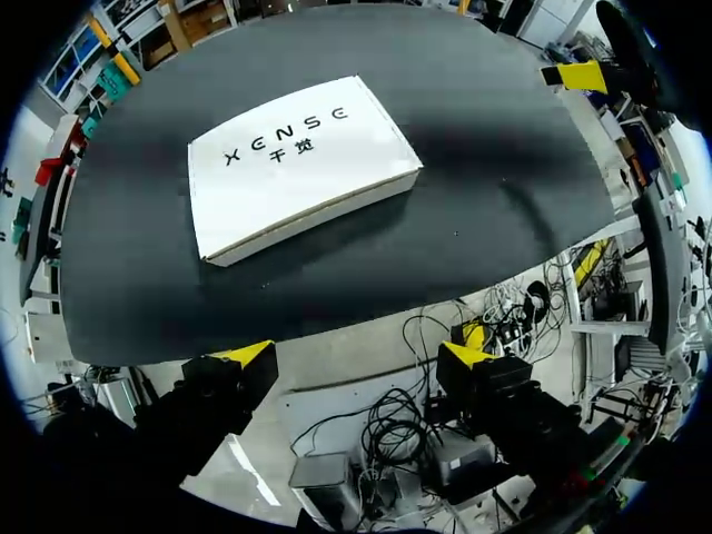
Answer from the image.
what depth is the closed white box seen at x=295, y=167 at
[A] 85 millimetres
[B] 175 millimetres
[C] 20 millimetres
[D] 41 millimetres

B

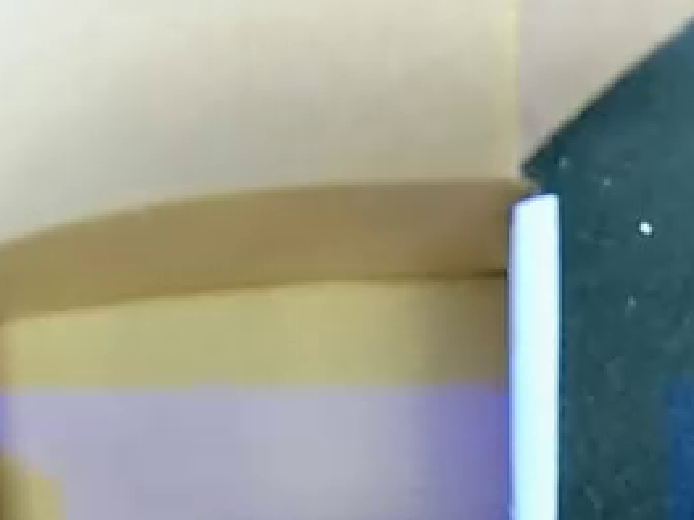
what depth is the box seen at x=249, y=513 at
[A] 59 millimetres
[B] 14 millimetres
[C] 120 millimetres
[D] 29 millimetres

C

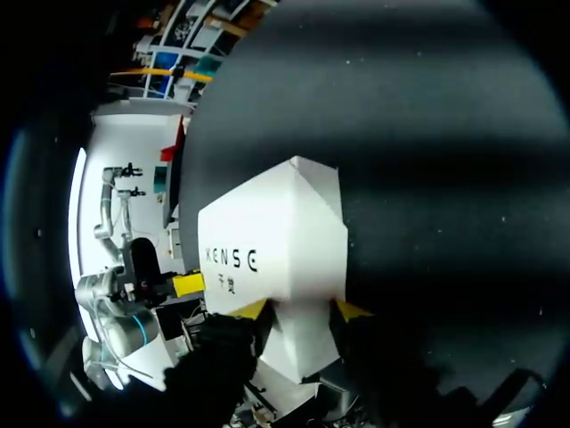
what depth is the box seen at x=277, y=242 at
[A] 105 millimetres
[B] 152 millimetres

A

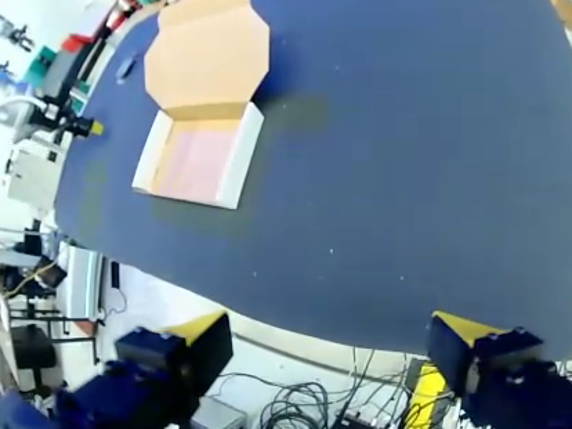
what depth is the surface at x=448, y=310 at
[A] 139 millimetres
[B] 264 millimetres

B

